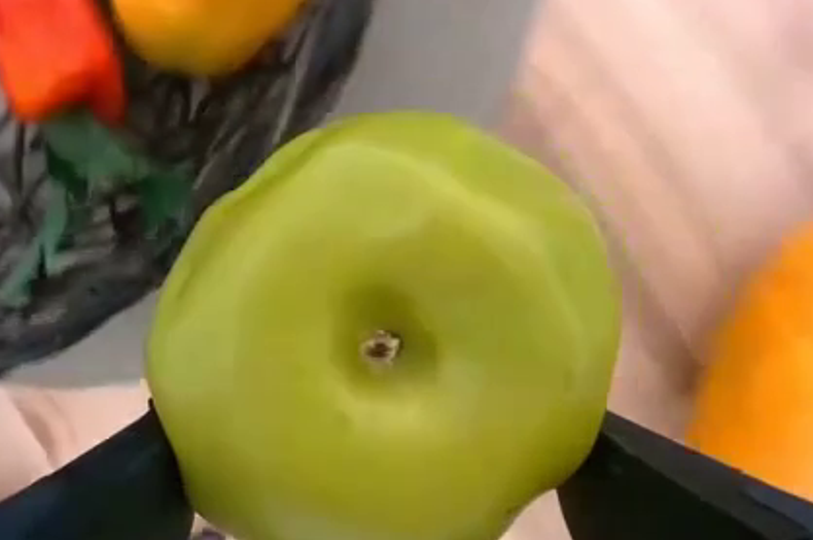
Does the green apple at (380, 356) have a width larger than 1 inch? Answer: yes
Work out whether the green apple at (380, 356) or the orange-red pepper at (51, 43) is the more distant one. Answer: the orange-red pepper
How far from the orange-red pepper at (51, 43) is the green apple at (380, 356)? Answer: Close to 15.4 centimetres.
